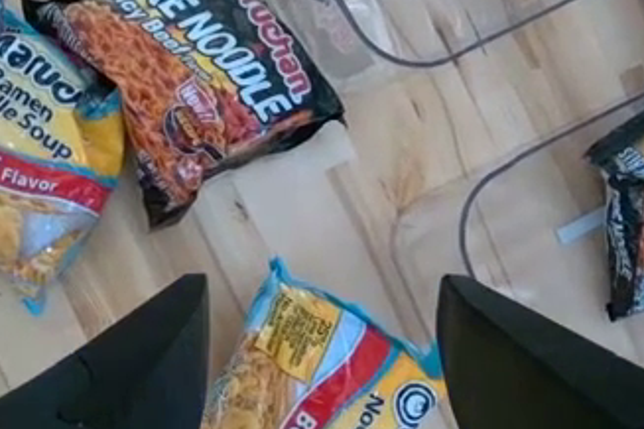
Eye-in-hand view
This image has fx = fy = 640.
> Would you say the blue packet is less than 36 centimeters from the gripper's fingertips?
yes
